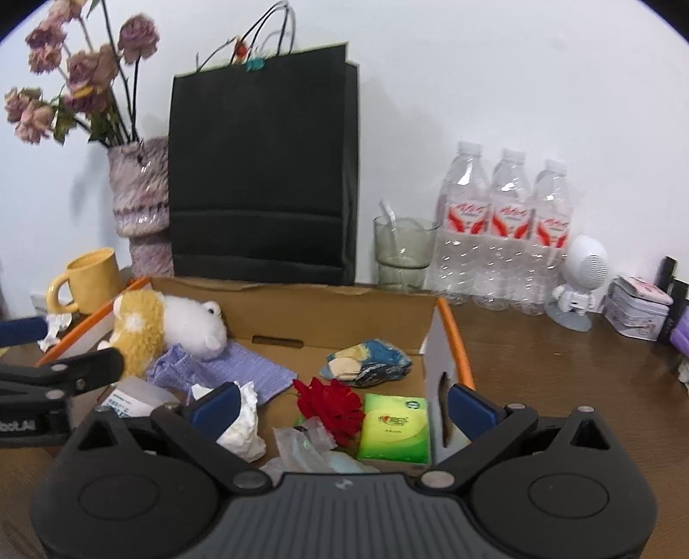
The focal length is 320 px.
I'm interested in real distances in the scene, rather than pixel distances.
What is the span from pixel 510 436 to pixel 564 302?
0.444 metres

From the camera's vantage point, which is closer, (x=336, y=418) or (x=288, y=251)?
(x=336, y=418)

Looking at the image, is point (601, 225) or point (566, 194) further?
point (601, 225)

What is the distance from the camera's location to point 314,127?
307 millimetres

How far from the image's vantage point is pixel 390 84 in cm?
35.9

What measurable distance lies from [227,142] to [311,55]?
0.486ft

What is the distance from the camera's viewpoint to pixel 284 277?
0.399 meters

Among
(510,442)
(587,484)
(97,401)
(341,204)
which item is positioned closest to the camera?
(587,484)

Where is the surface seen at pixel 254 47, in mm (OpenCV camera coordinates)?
(-139, -403, 352)

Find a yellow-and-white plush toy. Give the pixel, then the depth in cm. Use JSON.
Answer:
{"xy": [168, 327], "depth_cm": 26.9}

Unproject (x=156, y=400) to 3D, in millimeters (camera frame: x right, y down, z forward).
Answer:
(-135, 65, 195)

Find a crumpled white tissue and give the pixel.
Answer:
(243, 424)

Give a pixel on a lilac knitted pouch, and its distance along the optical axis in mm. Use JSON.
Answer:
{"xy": [241, 372], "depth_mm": 287}

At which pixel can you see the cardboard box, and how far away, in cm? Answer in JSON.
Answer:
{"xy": [345, 310], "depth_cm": 31.5}

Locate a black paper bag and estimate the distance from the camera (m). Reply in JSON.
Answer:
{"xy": [263, 172], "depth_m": 0.345}

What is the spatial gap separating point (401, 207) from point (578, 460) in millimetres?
435

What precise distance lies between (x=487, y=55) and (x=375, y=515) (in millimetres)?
503

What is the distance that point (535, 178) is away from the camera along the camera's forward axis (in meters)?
0.374

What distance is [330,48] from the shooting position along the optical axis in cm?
25.7

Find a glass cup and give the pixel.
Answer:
(403, 254)

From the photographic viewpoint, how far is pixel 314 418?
19.2 centimetres

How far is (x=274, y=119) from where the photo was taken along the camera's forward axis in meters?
0.315

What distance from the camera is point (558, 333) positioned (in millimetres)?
377
